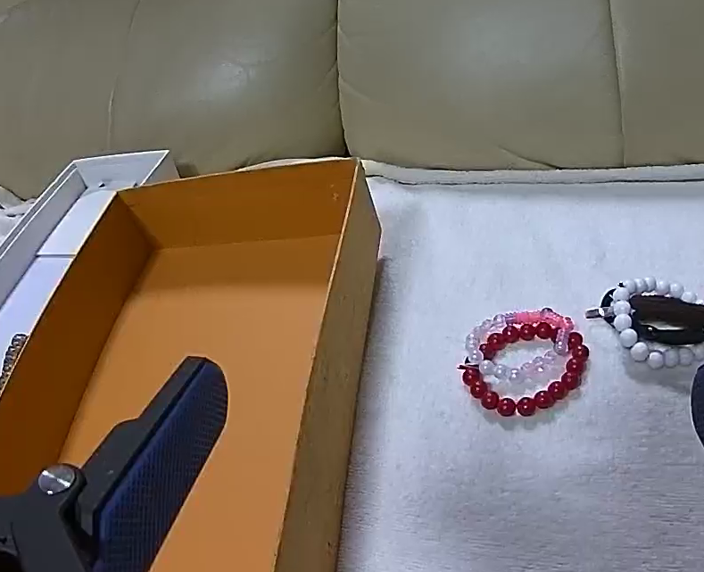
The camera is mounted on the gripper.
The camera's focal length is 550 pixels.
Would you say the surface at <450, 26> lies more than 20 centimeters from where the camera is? Yep
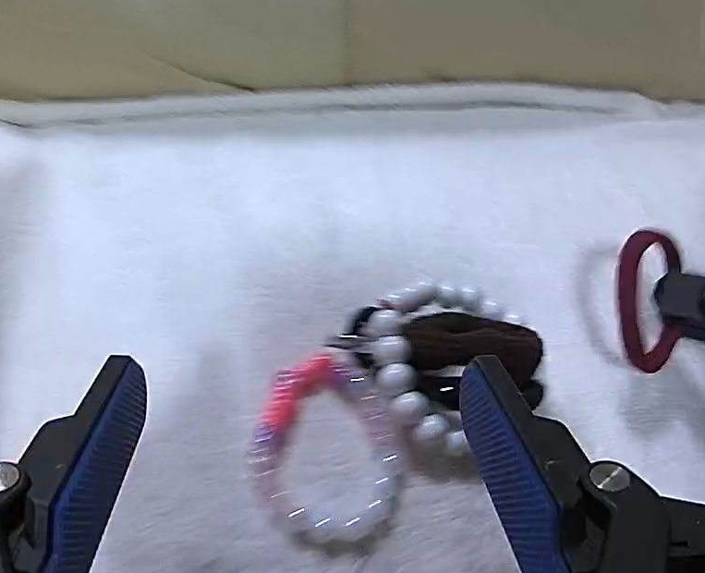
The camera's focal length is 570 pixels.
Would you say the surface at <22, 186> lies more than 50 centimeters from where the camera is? Nope
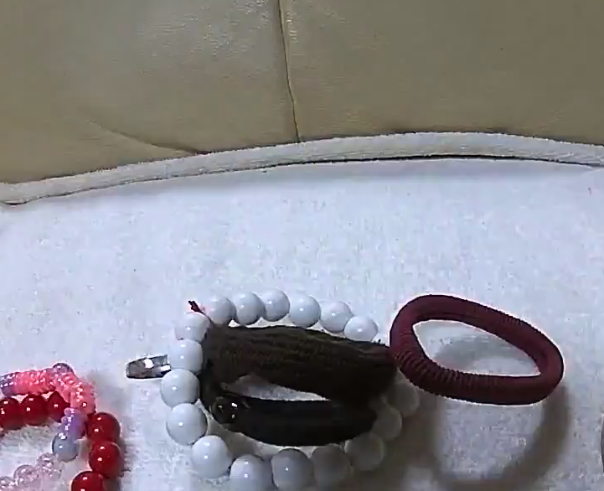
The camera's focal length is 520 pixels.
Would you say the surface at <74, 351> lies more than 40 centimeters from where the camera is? Nope
